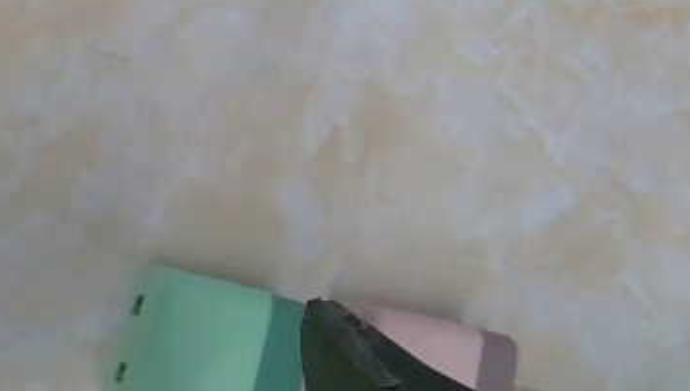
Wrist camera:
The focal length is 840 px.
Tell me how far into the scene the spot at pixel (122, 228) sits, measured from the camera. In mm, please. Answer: 226 millimeters
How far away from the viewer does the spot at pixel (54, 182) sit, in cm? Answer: 21.8 centimeters
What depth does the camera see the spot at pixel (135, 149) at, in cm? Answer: 23.0 centimeters
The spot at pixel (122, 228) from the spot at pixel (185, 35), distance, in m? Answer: 0.059 meters
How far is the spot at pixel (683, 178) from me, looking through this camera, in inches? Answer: 12.6 inches
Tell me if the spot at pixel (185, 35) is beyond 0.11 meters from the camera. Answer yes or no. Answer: yes
